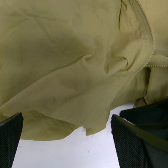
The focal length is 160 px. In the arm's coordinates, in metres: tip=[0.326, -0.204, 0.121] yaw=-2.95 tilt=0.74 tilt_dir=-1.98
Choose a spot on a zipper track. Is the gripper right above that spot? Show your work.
Zipper track: pixel (151, 40)
Going straight down, the gripper lands at: (46, 98)
Error right in the picture ~ 0.175 m
Error up in the picture ~ 0.077 m
Picture right, in the arm's axes = (cos(yaw), sin(yaw)) = (cos(-2.95), sin(-2.95)) = (-0.982, -0.190)
Picture up, in the arm's axes = (-sin(yaw), cos(yaw)) = (0.190, -0.982)
Move = error right * picture right + error up * picture up = 0.175 * (-0.982, -0.190) + 0.077 * (0.190, -0.982) = (-0.157, -0.109) m
Goal = tip + move = (0.326, -0.204) + (-0.157, -0.109) = (0.169, -0.313) m
Length of the move = sqrt((-0.157)**2 + (-0.109)**2) = 0.191 m
Lined up (within 0.02 m)? 0.191 >= 0.02, so no
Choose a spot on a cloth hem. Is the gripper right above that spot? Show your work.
Cloth hem: pixel (69, 118)
Going straight down, the gripper lands at: (46, 98)
Error right in the picture ~ 0.033 m
Error up in the picture ~ -0.034 m
Picture right, in the arm's axes = (cos(yaw), sin(yaw)) = (cos(-2.95), sin(-2.95)) = (-0.982, -0.190)
Picture up, in the arm's axes = (-sin(yaw), cos(yaw)) = (0.190, -0.982)
Move = error right * picture right + error up * picture up = 0.033 * (-0.982, -0.190) + (-0.034) * (0.190, -0.982) = (-0.039, 0.027) m
Goal = tip + move = (0.326, -0.204) + (-0.039, 0.027) = (0.287, -0.177) m
Length of the move = sqrt((-0.039)**2 + 0.027**2) = 0.047 m
Lined up (within 0.02 m)? 0.047 >= 0.02, so no
